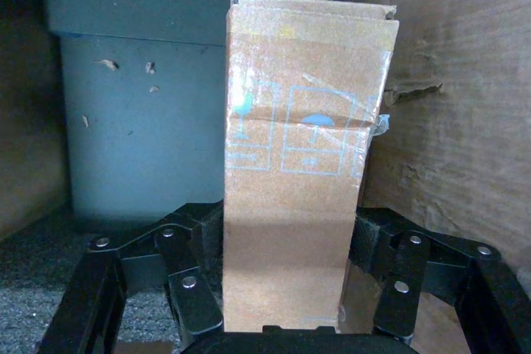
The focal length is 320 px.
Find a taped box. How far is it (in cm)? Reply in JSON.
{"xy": [295, 147], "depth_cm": 11.9}
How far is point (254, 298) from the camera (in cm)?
13.6
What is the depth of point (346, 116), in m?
0.115
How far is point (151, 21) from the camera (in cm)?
25.2
